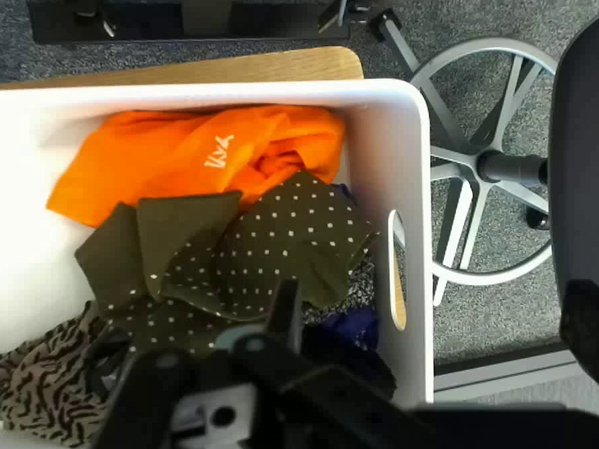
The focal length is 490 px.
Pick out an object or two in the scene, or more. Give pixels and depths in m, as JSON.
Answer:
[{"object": "brown-black striped cloth", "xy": [45, 383], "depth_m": 0.417}, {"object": "dark green white-dotted garment", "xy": [299, 229], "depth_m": 0.377}, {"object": "crumpled orange cloth", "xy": [198, 159], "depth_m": 0.390}]

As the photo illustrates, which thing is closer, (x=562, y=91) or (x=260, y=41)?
(x=562, y=91)

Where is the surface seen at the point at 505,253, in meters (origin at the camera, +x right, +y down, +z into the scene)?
(0.565, 0.080, 1.299)

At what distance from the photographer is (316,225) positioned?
375 mm

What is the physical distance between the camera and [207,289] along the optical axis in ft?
1.289

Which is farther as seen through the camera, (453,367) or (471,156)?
(453,367)

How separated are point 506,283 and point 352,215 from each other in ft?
3.670

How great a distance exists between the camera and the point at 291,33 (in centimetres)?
103.6

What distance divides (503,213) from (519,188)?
6.98 inches

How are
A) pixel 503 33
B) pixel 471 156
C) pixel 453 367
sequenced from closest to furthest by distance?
pixel 471 156 → pixel 503 33 → pixel 453 367

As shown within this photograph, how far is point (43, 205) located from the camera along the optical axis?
0.432 meters

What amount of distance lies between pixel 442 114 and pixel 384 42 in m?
0.239

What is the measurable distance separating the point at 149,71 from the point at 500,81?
1.023 m

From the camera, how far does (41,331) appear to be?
1.464ft

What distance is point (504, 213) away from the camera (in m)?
1.276

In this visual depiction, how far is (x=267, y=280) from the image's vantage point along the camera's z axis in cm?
37.0

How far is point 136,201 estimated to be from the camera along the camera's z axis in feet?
1.266

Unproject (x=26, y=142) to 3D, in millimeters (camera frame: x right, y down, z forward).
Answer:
(-222, -67, 422)
